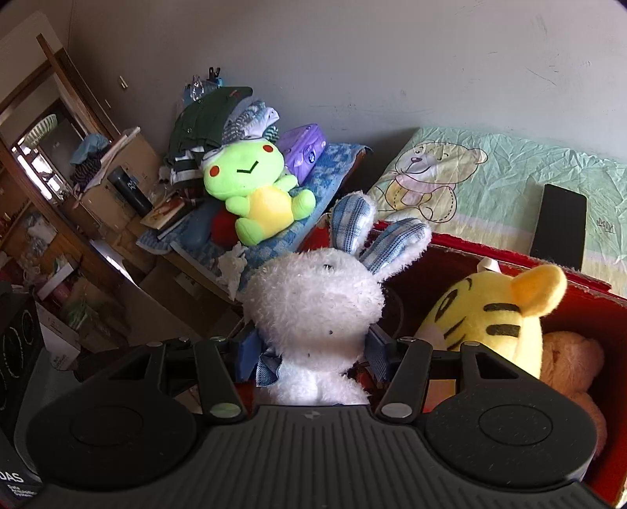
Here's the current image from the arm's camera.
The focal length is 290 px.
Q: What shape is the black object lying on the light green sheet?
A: It is a flat, elongated rectangle.
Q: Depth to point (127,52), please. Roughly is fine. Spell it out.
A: Eight hundred ninety-two millimetres.
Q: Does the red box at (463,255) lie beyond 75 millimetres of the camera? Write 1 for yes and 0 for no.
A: 1
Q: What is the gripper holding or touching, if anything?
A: A fluffy white rabbit plush
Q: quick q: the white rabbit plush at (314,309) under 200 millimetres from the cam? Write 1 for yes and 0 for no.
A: 1
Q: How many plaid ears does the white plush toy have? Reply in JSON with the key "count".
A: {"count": 2}
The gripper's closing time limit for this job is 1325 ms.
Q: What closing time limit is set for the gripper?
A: 1325 ms
